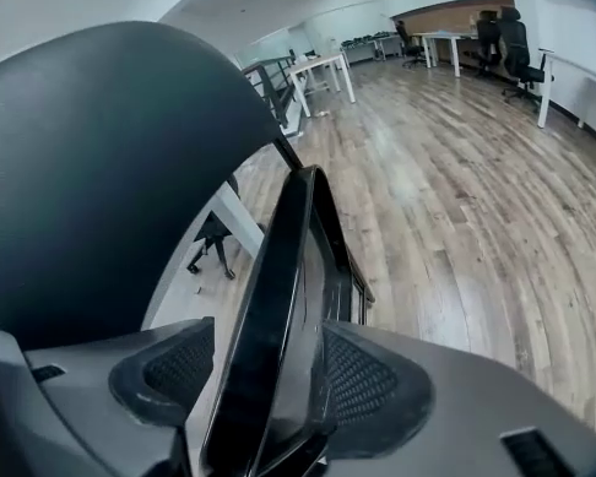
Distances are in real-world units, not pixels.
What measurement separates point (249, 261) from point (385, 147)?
1.44 meters

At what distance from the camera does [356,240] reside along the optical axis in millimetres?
1019

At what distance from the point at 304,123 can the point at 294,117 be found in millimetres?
227

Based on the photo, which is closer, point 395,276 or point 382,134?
point 395,276

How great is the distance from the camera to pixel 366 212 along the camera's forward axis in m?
1.11

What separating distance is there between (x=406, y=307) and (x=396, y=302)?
0.05 meters

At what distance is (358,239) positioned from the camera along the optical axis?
3.350 ft

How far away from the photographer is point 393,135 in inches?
59.96

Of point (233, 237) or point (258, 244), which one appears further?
point (233, 237)

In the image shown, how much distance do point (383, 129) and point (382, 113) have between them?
1.496 ft

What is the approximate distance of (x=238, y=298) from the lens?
3.423 ft

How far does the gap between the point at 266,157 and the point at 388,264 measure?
1.82 meters

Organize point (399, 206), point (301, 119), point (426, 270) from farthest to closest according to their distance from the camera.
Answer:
point (301, 119) > point (399, 206) > point (426, 270)

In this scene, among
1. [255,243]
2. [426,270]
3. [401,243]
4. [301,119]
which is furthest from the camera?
[301,119]

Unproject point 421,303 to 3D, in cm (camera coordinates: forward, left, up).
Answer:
(72.6, -53.8, -28.0)

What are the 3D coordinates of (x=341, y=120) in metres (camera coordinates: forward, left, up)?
(2.057, -0.584, 1.449)

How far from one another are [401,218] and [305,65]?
265.8cm

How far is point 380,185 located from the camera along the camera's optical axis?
1.20 metres

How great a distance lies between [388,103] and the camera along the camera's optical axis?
6.545 ft

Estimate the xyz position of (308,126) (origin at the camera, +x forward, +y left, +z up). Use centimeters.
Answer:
(226.6, -18.0, 150.3)

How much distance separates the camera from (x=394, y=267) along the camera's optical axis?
0.86 m

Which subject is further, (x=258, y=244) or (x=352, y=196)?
(x=352, y=196)

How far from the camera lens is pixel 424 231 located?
35.83 inches
